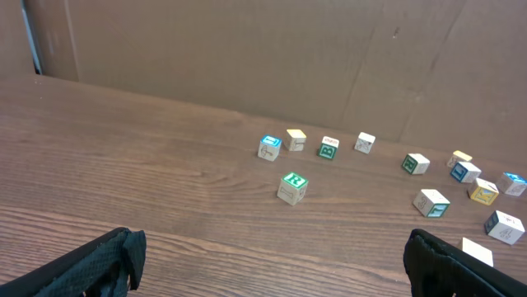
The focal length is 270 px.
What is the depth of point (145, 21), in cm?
55.7
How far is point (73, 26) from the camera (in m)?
0.579
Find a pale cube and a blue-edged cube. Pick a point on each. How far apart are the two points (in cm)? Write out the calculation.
Pale cube: pixel (431, 202), depth ≈ 39.1 cm
Blue-edged cube: pixel (465, 172), depth ≈ 49.6 cm
Offset in the image plane ≈ 13.6 cm
Depth offset = 49.6 - 39.1 = 10.5 cm
Straight-line distance = √(offset in the image plane² + depth offset²) = √(13.6² + 10.5²) = 17.2 cm
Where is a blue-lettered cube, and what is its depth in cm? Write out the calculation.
Pixel: (269, 143)
Edge pixels: (265, 158), (273, 136)
Apparent span = √((273 - 265)² + (158 - 136)²) = 23 px
Real span ≈ 3.9 cm
Depth = focal length · real span / apparent span = 270 · 3.9 / 23 = 45.8 cm
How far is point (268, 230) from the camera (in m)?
0.326
